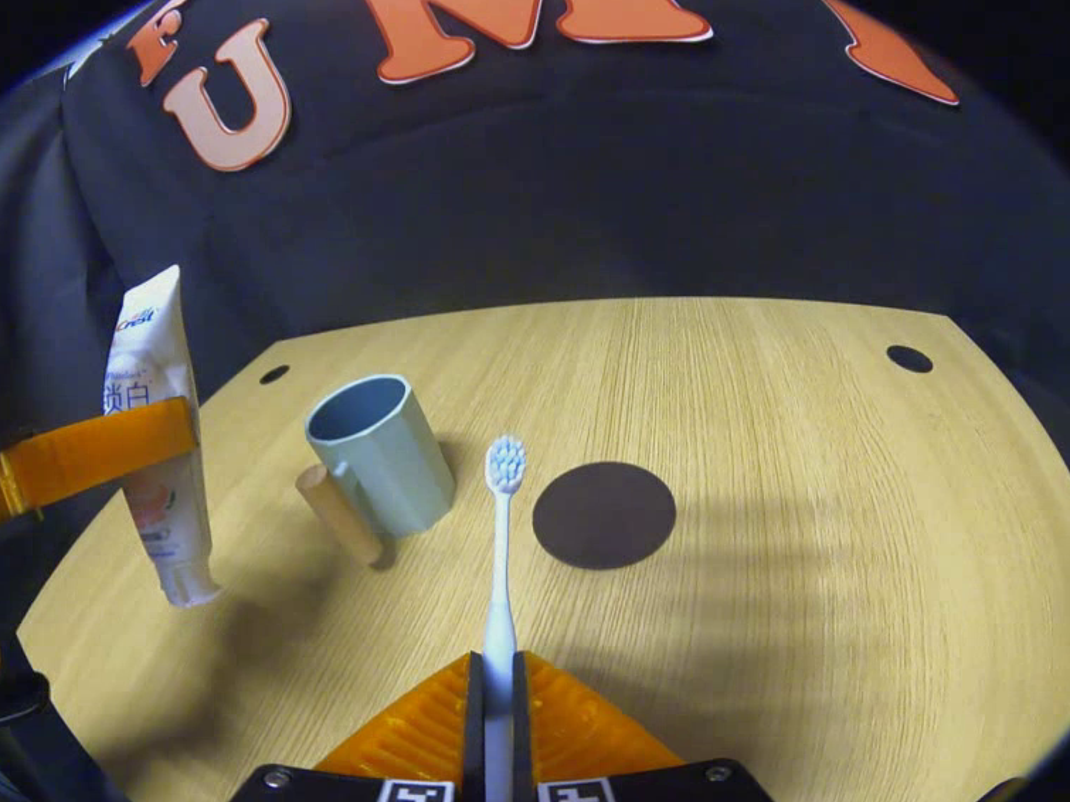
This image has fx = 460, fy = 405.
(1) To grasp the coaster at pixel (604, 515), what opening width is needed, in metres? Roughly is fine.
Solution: approx. 0.09 metres
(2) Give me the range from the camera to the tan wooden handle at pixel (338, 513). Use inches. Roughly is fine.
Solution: approx. 9 inches
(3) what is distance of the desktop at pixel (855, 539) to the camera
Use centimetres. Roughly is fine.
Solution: approx. 20 centimetres
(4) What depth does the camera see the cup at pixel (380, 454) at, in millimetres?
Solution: approx. 253 millimetres
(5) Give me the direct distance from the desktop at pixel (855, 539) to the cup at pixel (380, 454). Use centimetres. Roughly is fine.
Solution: approx. 29 centimetres
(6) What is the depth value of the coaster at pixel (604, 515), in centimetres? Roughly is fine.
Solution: approx. 27 centimetres
